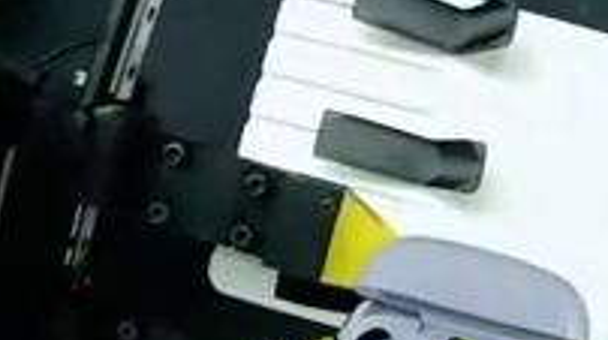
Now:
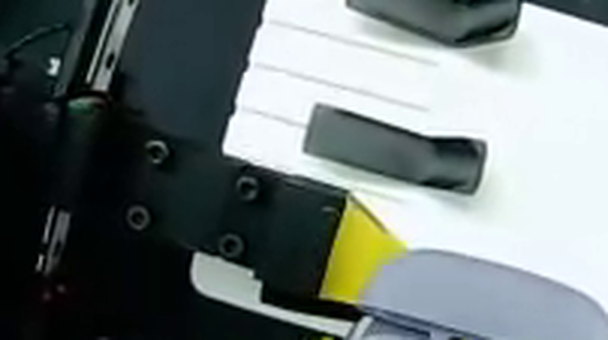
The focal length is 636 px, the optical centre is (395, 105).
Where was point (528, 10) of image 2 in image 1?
[525, 18]
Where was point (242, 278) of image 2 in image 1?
[253, 267]
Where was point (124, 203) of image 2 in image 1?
[146, 200]
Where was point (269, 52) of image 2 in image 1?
[281, 62]
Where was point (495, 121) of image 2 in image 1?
[494, 124]
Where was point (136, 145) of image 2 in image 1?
[156, 148]
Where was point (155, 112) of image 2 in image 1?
[173, 118]
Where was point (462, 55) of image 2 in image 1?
[462, 62]
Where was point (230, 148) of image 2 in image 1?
[245, 152]
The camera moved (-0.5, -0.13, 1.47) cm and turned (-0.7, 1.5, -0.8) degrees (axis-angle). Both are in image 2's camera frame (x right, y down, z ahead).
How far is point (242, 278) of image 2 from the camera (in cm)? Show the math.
In image 1: (253, 267)
Lens distortion: too large to triangulate
Depth ≈ 25.6 cm
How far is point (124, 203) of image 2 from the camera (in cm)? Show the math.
In image 1: (146, 200)
Lens distortion: too large to triangulate
Depth ≈ 12.1 cm
